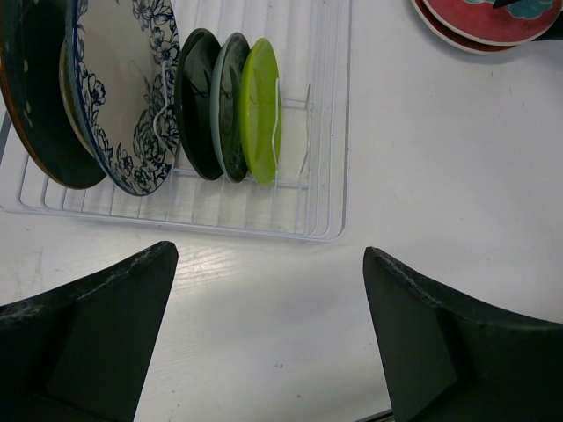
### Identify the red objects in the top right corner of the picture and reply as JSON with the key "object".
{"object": "stacked plates"}

### Estimate, in the real 3D scene, the distance from the rack seen at 325,132 to the small dark plate seen at 197,101.
That's roughly 20.7 cm.

### Work out which of pixel 123,188 and the rack seen at 325,132 is closer to the camera.
It's pixel 123,188.

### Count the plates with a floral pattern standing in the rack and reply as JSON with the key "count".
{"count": 1}

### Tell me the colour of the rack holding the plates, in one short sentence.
The rack is white.

